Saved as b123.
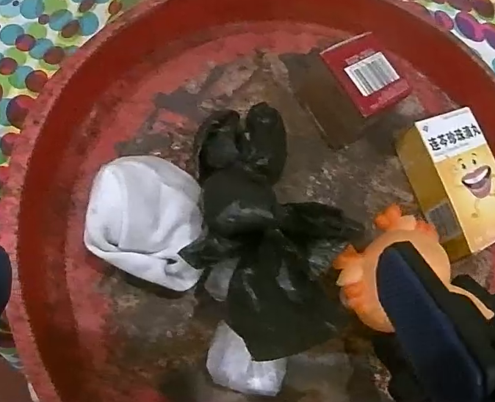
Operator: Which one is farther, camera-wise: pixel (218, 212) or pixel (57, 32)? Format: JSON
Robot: {"estimate": "pixel (57, 32)"}
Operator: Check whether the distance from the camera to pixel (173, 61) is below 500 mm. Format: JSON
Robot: {"estimate": true}
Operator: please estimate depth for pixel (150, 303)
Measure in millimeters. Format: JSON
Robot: {"estimate_mm": 219}
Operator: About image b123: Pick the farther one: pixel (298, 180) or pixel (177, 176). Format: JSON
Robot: {"estimate": "pixel (298, 180)"}
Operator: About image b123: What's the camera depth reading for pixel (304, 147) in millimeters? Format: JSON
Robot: {"estimate_mm": 267}
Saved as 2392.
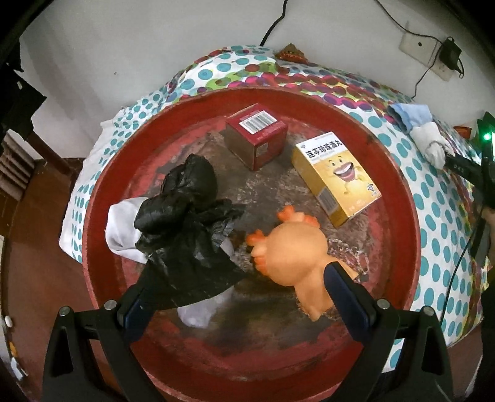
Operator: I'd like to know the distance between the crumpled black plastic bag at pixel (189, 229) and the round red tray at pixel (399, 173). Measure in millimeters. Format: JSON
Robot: {"estimate_mm": 204}
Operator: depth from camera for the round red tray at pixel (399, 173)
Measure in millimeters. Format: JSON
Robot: {"estimate_mm": 148}
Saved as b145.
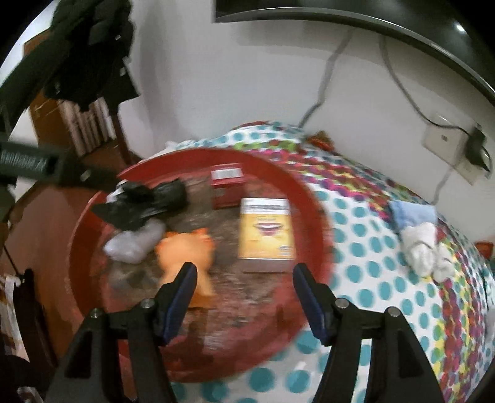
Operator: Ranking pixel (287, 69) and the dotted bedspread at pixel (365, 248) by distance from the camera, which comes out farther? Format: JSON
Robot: {"estimate": "pixel (287, 69)"}
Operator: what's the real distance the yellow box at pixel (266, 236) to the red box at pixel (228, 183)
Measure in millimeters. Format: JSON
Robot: {"estimate_mm": 84}
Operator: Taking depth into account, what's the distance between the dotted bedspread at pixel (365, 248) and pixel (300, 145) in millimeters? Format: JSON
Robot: {"estimate_mm": 261}
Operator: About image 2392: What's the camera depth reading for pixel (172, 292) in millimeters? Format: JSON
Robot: {"estimate_mm": 90}
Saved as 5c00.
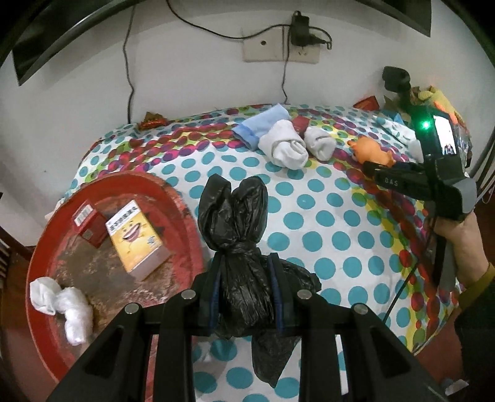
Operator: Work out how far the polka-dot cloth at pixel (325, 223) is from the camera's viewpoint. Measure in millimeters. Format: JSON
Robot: {"estimate_mm": 217}
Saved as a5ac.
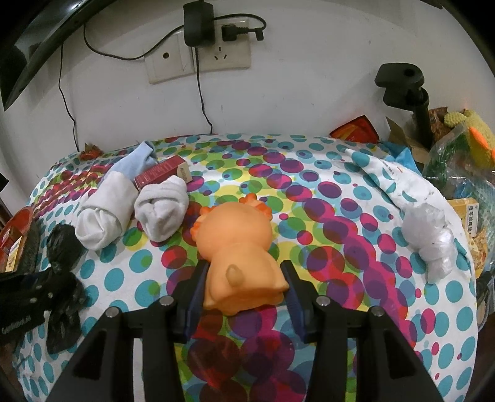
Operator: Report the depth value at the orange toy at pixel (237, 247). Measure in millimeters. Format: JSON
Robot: {"estimate_mm": 100}
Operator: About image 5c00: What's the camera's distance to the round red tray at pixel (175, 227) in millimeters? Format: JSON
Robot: {"estimate_mm": 222}
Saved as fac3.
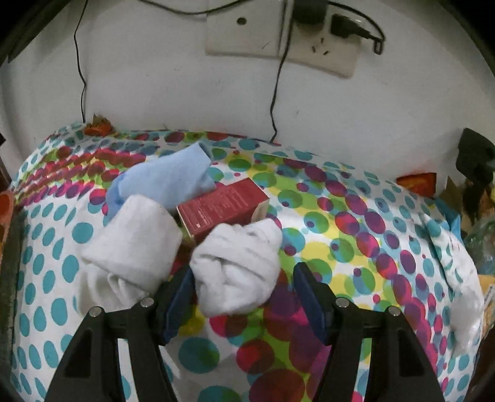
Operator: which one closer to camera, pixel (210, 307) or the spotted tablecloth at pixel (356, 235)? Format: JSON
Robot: {"estimate": "pixel (210, 307)"}
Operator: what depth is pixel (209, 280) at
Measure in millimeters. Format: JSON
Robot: {"estimate_mm": 97}
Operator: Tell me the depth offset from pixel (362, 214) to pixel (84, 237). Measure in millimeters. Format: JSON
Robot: {"estimate_mm": -45}
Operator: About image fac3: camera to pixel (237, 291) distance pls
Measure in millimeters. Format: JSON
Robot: {"estimate_mm": 96}
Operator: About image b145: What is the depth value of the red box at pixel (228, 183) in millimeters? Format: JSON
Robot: {"estimate_mm": 233}
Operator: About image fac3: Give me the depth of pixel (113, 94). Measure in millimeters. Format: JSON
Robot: {"estimate_mm": 216}
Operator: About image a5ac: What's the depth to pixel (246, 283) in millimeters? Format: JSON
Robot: {"estimate_mm": 85}
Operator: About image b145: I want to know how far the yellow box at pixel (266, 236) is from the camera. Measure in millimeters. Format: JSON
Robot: {"estimate_mm": 194}
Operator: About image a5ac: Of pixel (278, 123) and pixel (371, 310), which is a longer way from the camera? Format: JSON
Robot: {"estimate": "pixel (278, 123)"}
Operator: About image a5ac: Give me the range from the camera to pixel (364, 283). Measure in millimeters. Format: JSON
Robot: {"estimate_mm": 120}
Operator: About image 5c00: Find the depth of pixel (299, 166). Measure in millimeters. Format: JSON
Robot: {"estimate_mm": 243}
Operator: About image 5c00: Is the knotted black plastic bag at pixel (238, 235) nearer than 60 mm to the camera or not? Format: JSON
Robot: {"estimate": false}
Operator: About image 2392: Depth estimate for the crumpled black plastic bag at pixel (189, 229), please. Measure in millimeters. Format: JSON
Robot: {"estimate_mm": 113}
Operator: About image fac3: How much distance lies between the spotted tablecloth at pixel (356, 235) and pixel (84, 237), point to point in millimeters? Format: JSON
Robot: {"estimate_mm": 255}
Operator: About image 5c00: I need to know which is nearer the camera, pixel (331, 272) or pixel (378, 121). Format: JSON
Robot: {"estimate": "pixel (331, 272)"}
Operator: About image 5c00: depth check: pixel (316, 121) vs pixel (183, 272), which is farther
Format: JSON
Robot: {"estimate": "pixel (316, 121)"}
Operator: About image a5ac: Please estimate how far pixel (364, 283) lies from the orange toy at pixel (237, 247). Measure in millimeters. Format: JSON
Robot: {"estimate_mm": 106}
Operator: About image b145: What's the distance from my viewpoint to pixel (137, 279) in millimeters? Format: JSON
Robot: {"estimate_mm": 183}
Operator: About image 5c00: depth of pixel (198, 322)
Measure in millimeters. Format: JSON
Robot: {"estimate_mm": 64}
